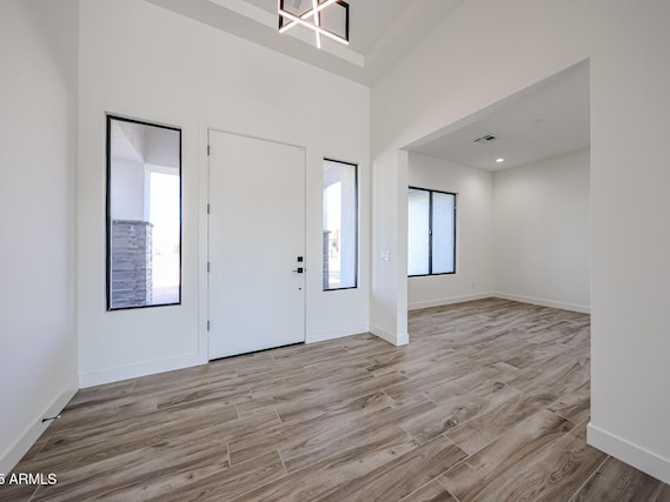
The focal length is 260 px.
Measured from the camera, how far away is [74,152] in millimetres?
2363

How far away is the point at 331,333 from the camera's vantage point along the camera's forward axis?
3.54 metres

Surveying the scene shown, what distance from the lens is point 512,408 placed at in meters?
1.99

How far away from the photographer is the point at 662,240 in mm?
1307

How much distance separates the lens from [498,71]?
2.06 m

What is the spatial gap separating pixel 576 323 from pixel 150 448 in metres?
5.57

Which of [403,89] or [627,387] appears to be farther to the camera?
[403,89]

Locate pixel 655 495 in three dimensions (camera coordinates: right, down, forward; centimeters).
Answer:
(164, 125, 125)

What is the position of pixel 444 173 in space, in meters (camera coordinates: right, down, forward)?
(2.41, -1.70, 5.63)

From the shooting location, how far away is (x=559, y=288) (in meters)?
5.07

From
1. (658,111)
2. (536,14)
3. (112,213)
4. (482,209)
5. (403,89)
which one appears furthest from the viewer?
(482,209)

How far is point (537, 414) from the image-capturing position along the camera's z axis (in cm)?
191

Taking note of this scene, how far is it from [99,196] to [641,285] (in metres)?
3.99

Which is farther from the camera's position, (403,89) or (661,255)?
(403,89)

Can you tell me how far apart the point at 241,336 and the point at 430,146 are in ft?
14.4

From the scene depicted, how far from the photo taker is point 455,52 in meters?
2.47

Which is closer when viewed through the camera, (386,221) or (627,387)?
(627,387)

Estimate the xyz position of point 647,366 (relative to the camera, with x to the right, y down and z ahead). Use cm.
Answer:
(173, 64, 137)

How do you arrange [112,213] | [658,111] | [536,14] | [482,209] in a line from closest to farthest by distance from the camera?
[658,111], [536,14], [112,213], [482,209]

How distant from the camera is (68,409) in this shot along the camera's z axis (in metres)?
2.14

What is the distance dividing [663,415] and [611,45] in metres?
2.09

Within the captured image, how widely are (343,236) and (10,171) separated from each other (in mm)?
2893

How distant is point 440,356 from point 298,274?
1946mm
